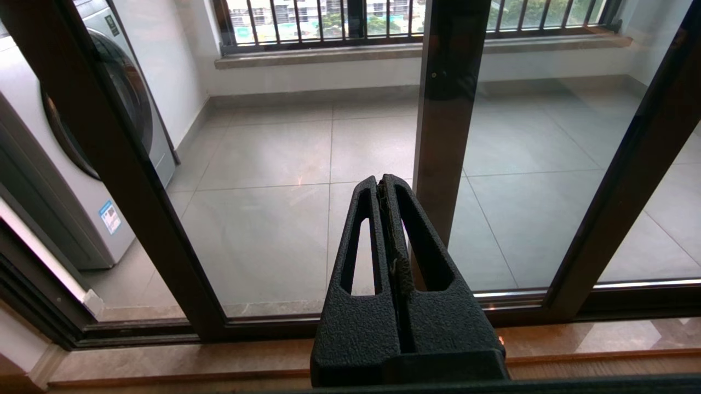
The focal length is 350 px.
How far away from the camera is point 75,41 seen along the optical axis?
42.4 centimetres

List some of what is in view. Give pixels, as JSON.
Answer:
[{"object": "threshold", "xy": [164, 355]}]
